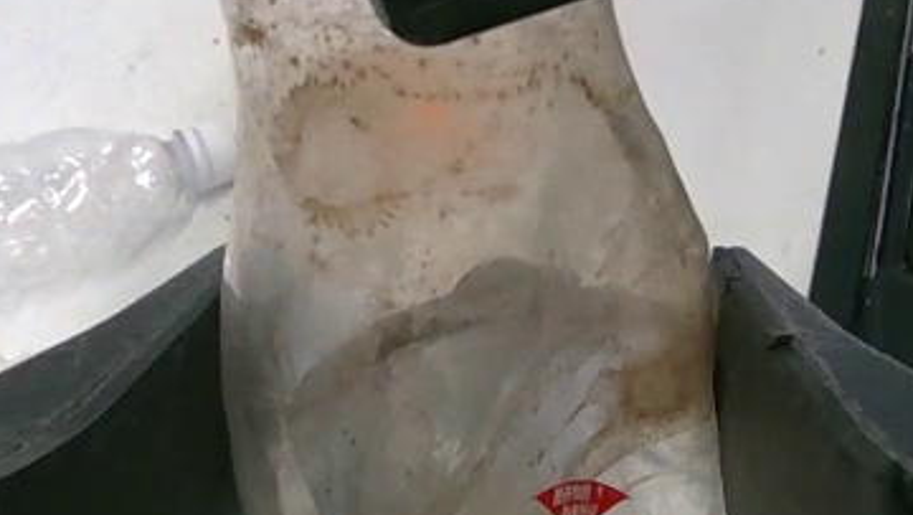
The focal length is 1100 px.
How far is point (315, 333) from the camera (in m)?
0.10
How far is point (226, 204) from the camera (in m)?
0.54
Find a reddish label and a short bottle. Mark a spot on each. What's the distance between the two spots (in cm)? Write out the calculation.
Reddish label: at (579, 501), depth ≈ 11.3 cm
Short bottle: at (467, 260), depth ≈ 10.1 cm
Offset in the image plane ≈ 2.8 cm
Depth offset = 11.3 - 10.1 = 1.2 cm
Distance = sqrt(offset in the image plane^2 + depth offset^2) = sqrt(2.8^2 + 1.2^2) = 3.0 cm
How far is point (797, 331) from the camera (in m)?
0.11
